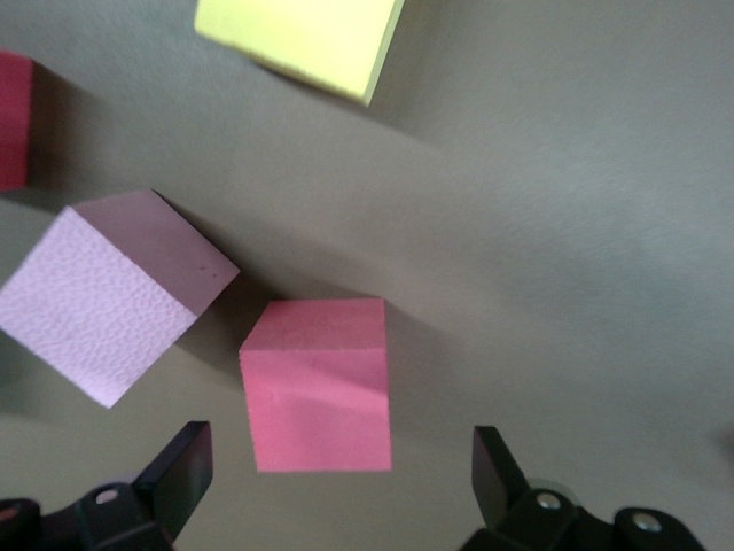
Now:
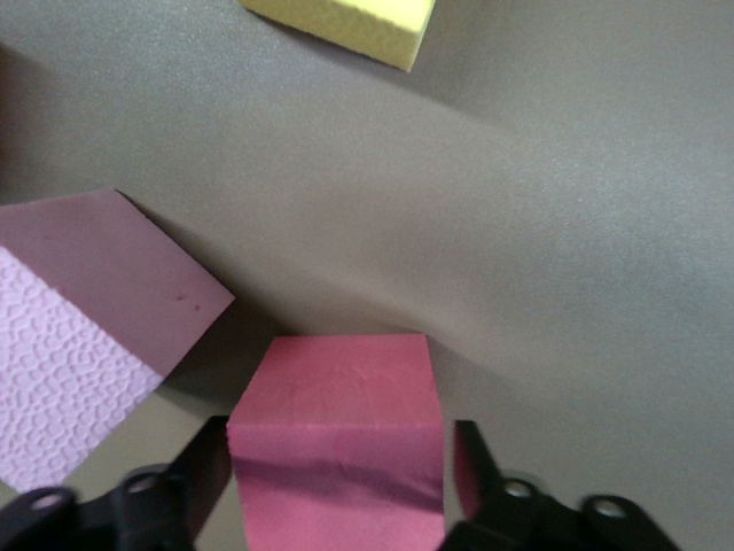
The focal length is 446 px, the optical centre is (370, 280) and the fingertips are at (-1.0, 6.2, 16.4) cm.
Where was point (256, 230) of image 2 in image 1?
[256, 220]
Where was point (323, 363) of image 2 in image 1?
[306, 316]
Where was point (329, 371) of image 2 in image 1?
[310, 321]
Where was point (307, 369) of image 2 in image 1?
[294, 320]
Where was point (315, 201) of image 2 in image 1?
[301, 199]
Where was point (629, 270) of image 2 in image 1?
[532, 250]
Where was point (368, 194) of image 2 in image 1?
[339, 194]
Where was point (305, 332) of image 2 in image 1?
[292, 297]
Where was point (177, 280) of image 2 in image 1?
[199, 256]
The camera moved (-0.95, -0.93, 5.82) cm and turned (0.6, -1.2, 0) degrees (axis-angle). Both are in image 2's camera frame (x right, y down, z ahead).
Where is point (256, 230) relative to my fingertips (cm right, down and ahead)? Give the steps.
Match in image 1: (256, 220)
Lens distortion: small, but there's too little parallax to triangulate reliably
Depth by eye ≈ 16.5 cm
Right of the camera = (x - centre x) × depth / focal length = (256 - 370) × 16.5 / 446 = -4.2 cm
Down from the camera = (y - centre y) × depth / focal length = (230 - 280) × 16.5 / 446 = -1.8 cm
Offset = (right, down, depth) - fingertips = (-4.2, -1.8, 16.5) - (-1.0, 6.2, 16.4) = (-3.2, -8.0, 0.1) cm
Between the fingers? no
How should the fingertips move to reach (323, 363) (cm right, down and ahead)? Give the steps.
Match in image 1: (306, 316)
Lens distortion: small
Without the rotation = (306, 316) rotated by (-0.6, 1.2, 0) degrees = (315, 321)
Shift in y = 321 - 363 = -42 px
Pixels from centre = 321 - 280 = 41 px
Depth = (focal length × move down - pixels from centre × move ahead) / shift = (446 × (-0.93) - 41 × 5.82) / (-42) = (-414.78 - 238.62) / (-42) = -653.4 / (-42) = 15.6 cm
Right of the camera = (x - centre x) × depth / focal length = (323 - 370) × 15.6 / 446 = -1.6 cm
Down from the camera = (y - centre y) × depth / focal length = (363 - 280) × 15.6 / 446 = 2.9 cm
Offset = (right, down, depth) - fingertips = (-1.6, 2.9, 15.6) - (-1.0, 6.2, 16.4) = (-0.6, -3.3, -0.8) cm
Between the fingers? no
